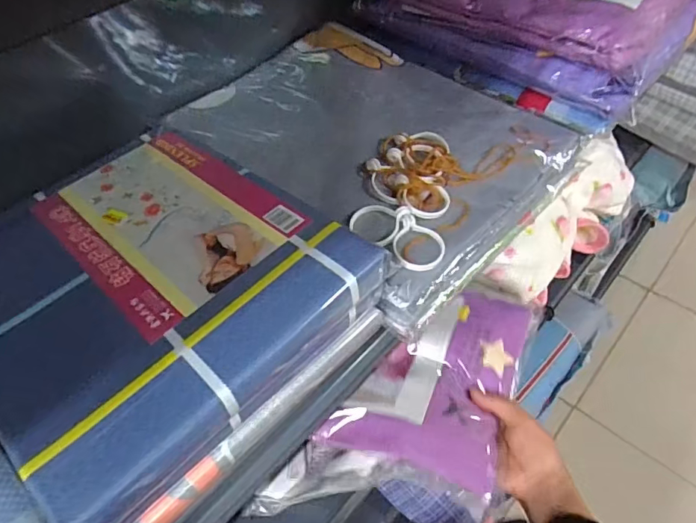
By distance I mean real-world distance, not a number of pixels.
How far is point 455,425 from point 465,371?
0.078 m

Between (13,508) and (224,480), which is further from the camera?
(224,480)

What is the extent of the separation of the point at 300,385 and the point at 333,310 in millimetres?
62

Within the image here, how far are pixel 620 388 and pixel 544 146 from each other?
196.2 cm

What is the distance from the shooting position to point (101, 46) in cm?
49.7

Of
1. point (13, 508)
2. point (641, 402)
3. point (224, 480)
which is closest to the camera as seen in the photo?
point (13, 508)

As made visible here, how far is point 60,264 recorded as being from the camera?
354 mm

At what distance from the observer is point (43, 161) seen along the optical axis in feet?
1.586

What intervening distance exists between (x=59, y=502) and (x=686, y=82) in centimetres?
116.3

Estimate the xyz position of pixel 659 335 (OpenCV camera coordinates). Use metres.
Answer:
(1.259, 0.300, 1.949)

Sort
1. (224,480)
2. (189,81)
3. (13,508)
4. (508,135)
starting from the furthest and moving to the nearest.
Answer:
(189,81)
(508,135)
(224,480)
(13,508)

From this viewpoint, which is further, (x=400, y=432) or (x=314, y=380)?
(x=400, y=432)

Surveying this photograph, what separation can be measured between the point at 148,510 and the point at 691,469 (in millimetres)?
2161

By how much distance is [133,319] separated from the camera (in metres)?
0.312

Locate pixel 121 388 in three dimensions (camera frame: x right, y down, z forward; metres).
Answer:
(-0.131, 0.073, 0.278)

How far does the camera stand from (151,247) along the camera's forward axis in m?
0.357

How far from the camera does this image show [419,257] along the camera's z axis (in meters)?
0.382

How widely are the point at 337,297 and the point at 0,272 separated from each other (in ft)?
0.833

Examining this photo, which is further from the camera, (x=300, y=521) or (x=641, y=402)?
(x=641, y=402)

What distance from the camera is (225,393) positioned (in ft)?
0.897

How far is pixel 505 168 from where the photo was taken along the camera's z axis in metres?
0.451

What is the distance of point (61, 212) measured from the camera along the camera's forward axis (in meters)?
0.401

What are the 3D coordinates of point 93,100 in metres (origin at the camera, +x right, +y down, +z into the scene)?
(-0.263, -0.166, 0.499)
